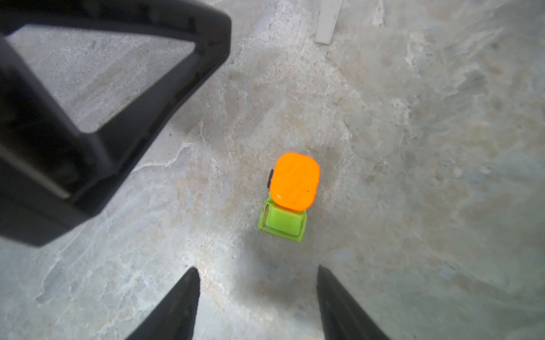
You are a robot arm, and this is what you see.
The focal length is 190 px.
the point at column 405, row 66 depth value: 14.0 cm
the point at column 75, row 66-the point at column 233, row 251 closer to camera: the point at column 233, row 251
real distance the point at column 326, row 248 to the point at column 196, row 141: 12.2 cm
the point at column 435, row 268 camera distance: 12.0 cm
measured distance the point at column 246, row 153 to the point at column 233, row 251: 6.7 cm
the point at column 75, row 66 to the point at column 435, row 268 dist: 32.8 cm
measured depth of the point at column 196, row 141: 15.3 cm
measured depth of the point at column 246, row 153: 14.6 cm
